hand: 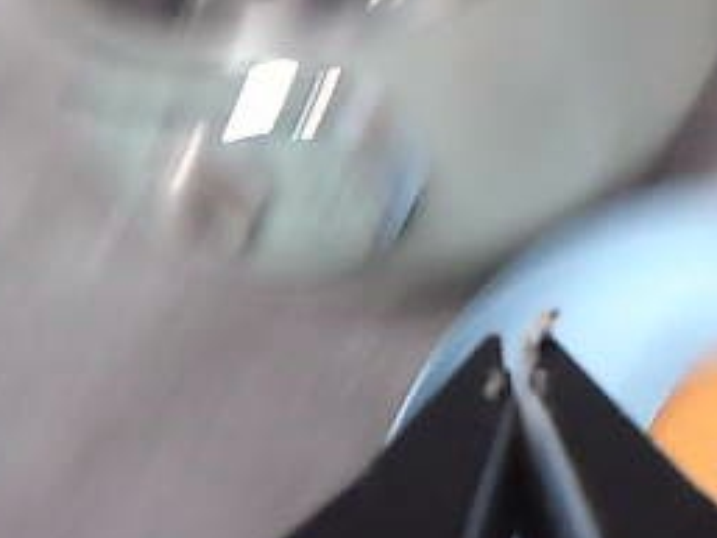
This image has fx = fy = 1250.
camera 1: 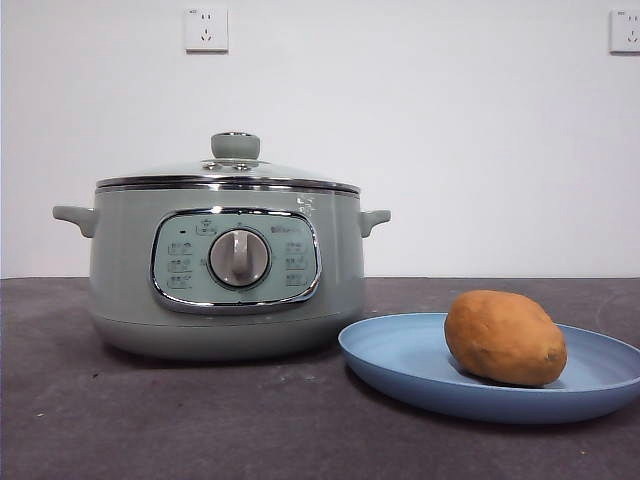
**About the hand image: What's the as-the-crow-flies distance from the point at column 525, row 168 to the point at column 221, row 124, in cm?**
About 9.7 centimeters.

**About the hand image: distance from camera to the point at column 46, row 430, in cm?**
Roughly 47.9 centimeters.

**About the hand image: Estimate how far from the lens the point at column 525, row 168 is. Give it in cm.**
About 40.1 centimeters.

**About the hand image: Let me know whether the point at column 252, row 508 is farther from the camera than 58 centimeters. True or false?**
false

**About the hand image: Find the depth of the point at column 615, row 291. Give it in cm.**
It's 41.9 centimeters away.

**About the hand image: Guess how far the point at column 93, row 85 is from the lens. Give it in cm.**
Looks like 40.3 centimeters.

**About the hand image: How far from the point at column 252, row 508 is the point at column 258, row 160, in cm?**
12.1 centimeters

